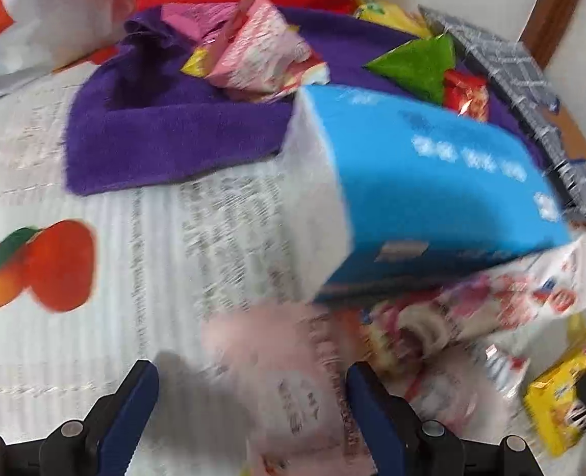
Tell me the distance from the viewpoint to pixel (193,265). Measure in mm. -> about 135 millimeters
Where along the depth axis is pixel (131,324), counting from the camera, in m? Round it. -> about 0.12 meters
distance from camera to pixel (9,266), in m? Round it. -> about 0.11 meters
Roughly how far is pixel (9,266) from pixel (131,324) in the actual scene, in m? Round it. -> about 0.08 meters
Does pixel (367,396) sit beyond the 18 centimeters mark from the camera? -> no
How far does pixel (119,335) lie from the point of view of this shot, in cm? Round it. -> about 11 centimeters
